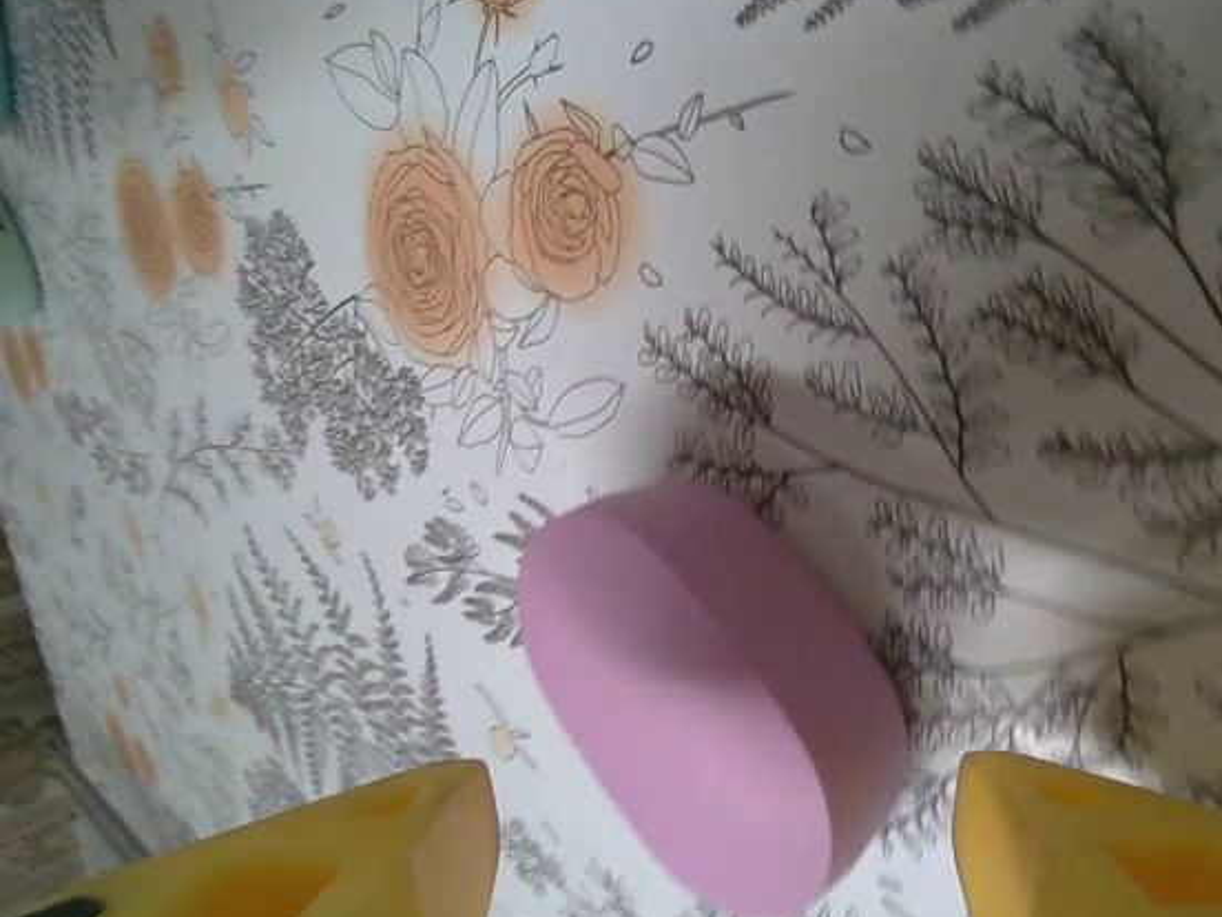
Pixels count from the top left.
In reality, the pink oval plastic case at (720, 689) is 0.054 m wide.
